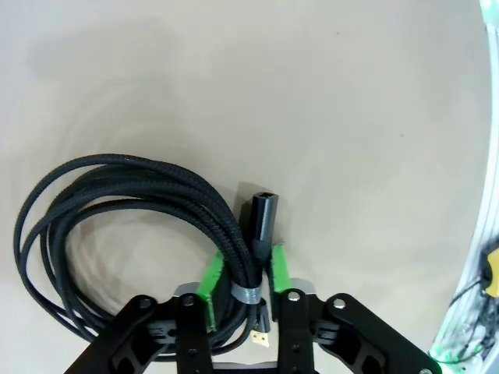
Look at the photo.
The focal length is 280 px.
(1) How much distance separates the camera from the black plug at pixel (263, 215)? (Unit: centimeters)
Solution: 14 centimeters
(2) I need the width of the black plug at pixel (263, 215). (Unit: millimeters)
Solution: 12 millimeters
